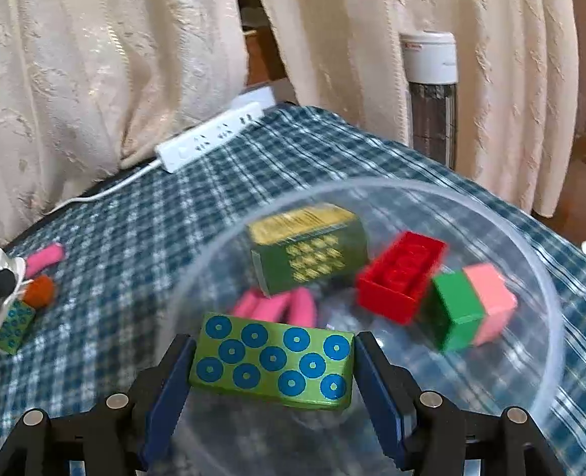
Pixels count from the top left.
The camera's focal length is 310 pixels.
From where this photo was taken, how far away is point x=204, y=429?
about 13.1 cm
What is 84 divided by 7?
12
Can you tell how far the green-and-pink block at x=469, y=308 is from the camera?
about 13.2 cm
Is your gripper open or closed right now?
It is partly closed, with its dark fingers on either side of a green brick.
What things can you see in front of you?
I can see a clear round container holding toy bricks and pink pieces, a dark woven-look surface, a white power strip with a cable, a jar with a white lid, light curtains and a few small colourful items on the left.
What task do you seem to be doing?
I seem to be moving toy bricks into or out of a clear round container.
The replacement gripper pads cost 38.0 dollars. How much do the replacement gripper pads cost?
38.0 dollars
